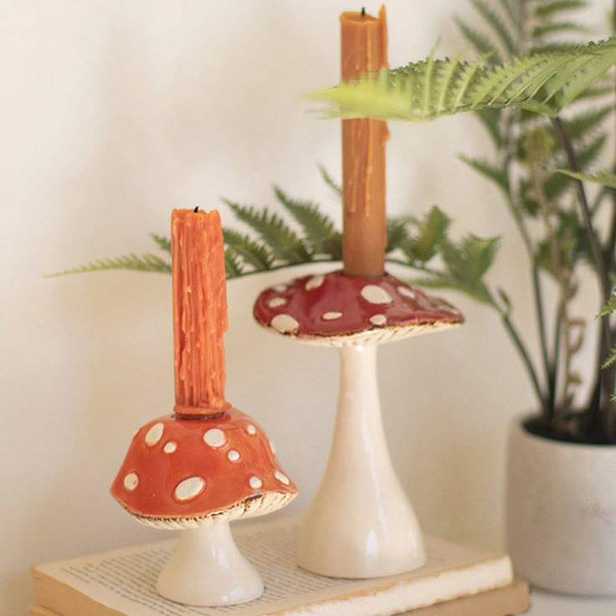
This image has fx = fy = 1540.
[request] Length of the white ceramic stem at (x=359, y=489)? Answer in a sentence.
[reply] The actual length of the white ceramic stem at (x=359, y=489) is close to 121 millimetres.
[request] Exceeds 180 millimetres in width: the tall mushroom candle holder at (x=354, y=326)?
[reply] No.
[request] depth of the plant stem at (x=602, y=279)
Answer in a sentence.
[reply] The distance from the camera to the plant stem at (x=602, y=279) is 860 millimetres.
